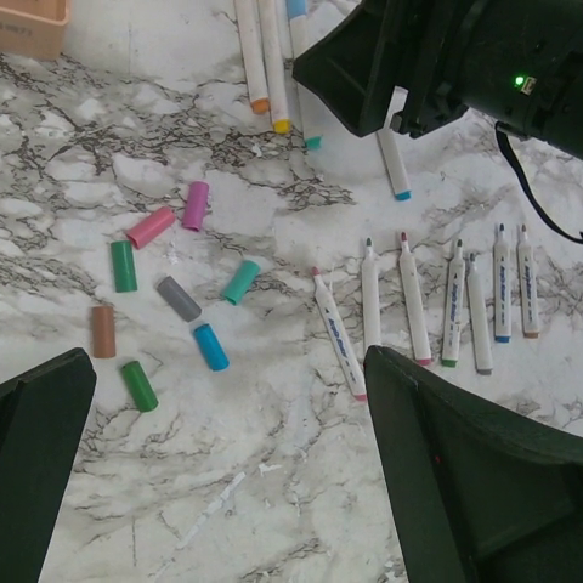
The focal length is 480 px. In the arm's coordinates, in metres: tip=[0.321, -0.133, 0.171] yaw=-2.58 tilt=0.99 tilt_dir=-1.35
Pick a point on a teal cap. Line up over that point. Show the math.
Teal cap: pixel (248, 272)
Where the gripper would land: (118, 335)
Gap right in the picture ≈ 0.084 m
Gap up in the picture ≈ 0.039 m
Picture right, in the arm's axes = (cos(yaw), sin(yaw)) = (cos(-2.58), sin(-2.58)) = (-0.846, -0.533)
Picture up, in the arm's axes = (-sin(yaw), cos(yaw)) = (0.533, -0.846)
Move = gap right × picture right + gap up × picture up = 0.084 × (-0.846, -0.533) + 0.039 × (0.533, -0.846) = (-0.050, -0.078) m
New position = tip + move = (0.321, -0.133) + (-0.050, -0.078) = (0.271, -0.211) m
Length of the move = √((-0.050)² + (-0.078)²) = 0.093 m
Lined up before moving (within 0.02 m)? 0.093 ≥ 0.02, so no
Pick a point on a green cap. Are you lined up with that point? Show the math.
Green cap: pixel (134, 375)
Where the gripper would land: (118, 335)
Gap right in the picture ≈ 0.008 m
Gap up in the picture ≈ -0.024 m
Picture right, in the arm's axes = (cos(yaw), sin(yaw)) = (cos(-2.58), sin(-2.58)) = (-0.846, -0.533)
Picture up, in the arm's axes = (-sin(yaw), cos(yaw)) = (0.533, -0.846)
Move = gap right × picture right + gap up × picture up = 0.008 × (-0.846, -0.533) + (-0.024) × (0.533, -0.846) = (-0.020, 0.016) m
New position = tip + move = (0.321, -0.133) + (-0.020, 0.016) = (0.301, -0.117) m
Length of the move = √((-0.020)² + 0.016²) = 0.026 m
Lined up (within 0.02 m)? 0.026 ≥ 0.02, so no
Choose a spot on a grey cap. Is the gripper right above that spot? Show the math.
Grey cap: pixel (169, 290)
Where the gripper would land: (118, 335)
Gap right in the picture ≈ 0.030 m
Gap up in the picture ≈ 0.027 m
Picture right, in the arm's axes = (cos(yaw), sin(yaw)) = (cos(-2.58), sin(-2.58)) = (-0.846, -0.533)
Picture up, in the arm's axes = (-sin(yaw), cos(yaw)) = (0.533, -0.846)
Move = gap right × picture right + gap up × picture up = 0.030 × (-0.846, -0.533) + 0.027 × (0.533, -0.846) = (-0.011, -0.039) m
New position = tip + move = (0.321, -0.133) + (-0.011, -0.039) = (0.310, -0.172) m
Length of the move = √((-0.011)² + (-0.039)²) = 0.041 m
Lined up (within 0.02 m)? 0.041 ≥ 0.02, so no
